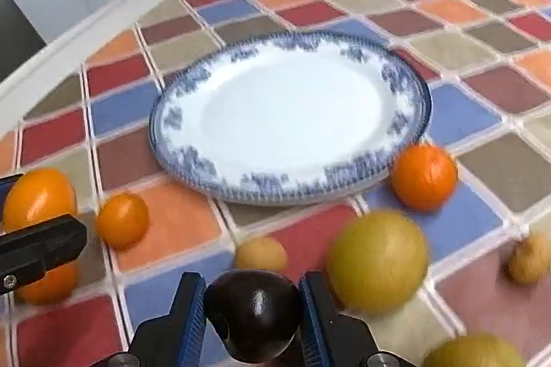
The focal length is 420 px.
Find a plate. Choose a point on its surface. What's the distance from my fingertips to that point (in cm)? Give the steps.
Where the fingertips would meet: at (254, 287), depth: about 12.9 cm
Plate: at (280, 117), depth: about 32.2 cm
Ahead = object depth - fingertip depth = 32.2 - 12.9 = 19.3 cm
Right of the fingertips: about 2.2 cm
Down from the fingertips: about -7.7 cm
Straight-line distance = sqrt(ahead^2 + right^2 + down^2) = sqrt(19.3^2 + 2.2^2 + (-7.7)^2) = 20.9 cm
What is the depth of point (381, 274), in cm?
17.4
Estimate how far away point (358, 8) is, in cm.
46.0
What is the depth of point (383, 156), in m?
0.262
